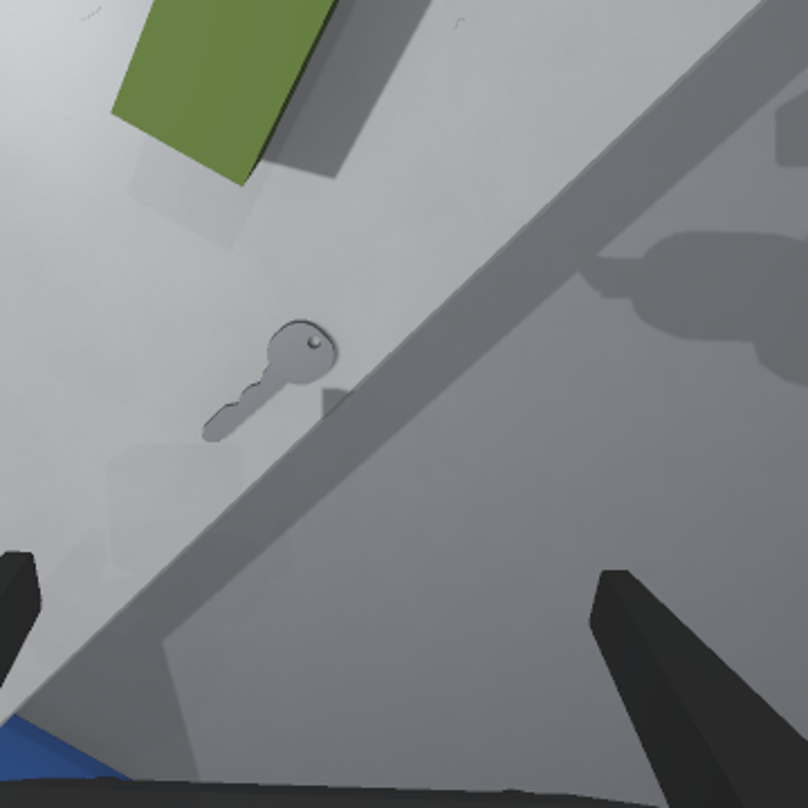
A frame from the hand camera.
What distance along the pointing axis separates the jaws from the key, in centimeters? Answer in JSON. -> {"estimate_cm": 10.2}
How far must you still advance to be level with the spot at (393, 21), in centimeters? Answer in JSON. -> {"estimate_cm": 10.2}
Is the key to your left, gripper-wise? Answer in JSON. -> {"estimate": true}
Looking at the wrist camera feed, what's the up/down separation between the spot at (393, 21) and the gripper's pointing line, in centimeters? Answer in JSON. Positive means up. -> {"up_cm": 8.9}
